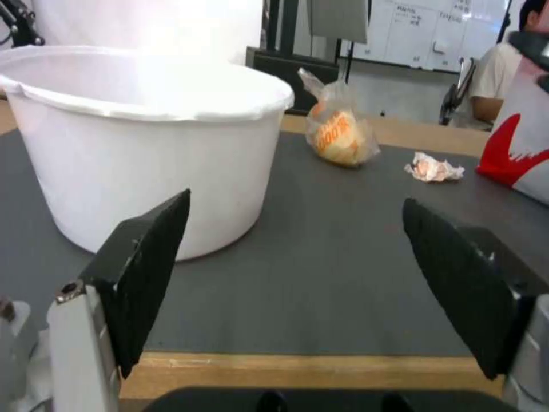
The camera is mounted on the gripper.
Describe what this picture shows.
Two black gripper fingers reach over a dark grey tabletop holding a big white tub, a clear plastic bag with orange print, a crumpled wad and a red-and-white item, with a whiteboard and a partly visible person in the background.
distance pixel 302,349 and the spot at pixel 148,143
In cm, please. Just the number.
13
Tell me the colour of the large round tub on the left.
The large round tub is white.
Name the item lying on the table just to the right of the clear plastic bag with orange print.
A crumpled piece of paper or tissue.
